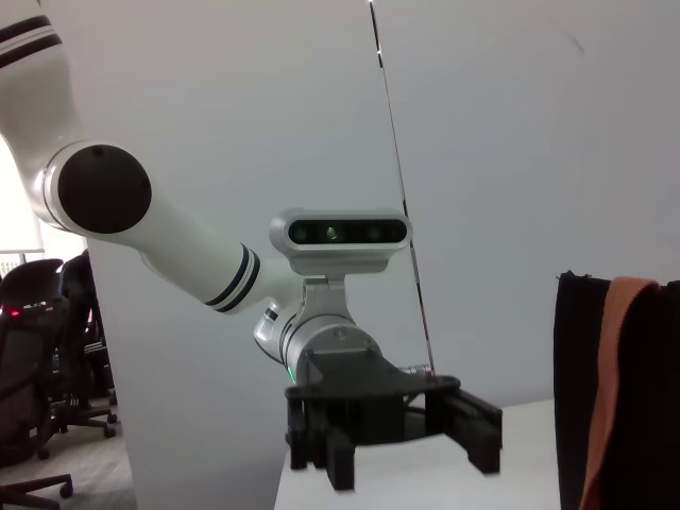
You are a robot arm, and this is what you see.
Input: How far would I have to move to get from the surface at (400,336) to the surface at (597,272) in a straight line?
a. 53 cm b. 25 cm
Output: b
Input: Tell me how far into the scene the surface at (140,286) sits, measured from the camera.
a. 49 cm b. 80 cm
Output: b
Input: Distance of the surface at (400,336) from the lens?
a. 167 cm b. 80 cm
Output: b
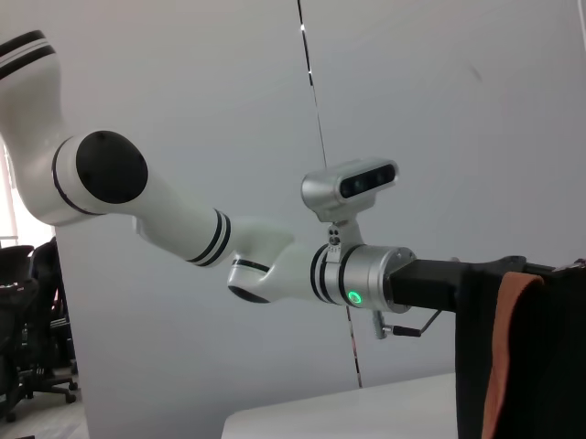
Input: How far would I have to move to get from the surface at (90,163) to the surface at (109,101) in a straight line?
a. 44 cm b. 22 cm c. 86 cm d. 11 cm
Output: a
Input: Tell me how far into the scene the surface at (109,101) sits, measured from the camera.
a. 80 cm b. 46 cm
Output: a
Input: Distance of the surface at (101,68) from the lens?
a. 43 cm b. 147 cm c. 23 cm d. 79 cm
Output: d
